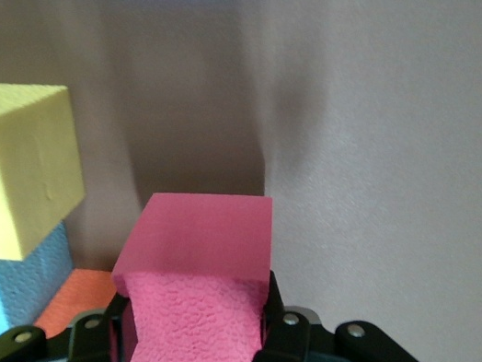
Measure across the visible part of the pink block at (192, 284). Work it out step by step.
Physical span: about 5.4 cm
Endpoints: (115, 284), (268, 284)
Span in pixels = 268 - 115 = 153 px
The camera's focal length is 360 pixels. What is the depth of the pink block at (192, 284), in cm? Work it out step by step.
Distance from the camera = focal length * physical span / span in pixels = 360 * 5.4 / 153 = 12.7 cm
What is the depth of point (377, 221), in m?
0.193
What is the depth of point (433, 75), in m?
0.163
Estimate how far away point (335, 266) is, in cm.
20.7
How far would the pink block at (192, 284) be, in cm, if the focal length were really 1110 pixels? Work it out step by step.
Distance from the camera = focal length * physical span / span in pixels = 1110 * 5.4 / 153 = 39.2 cm
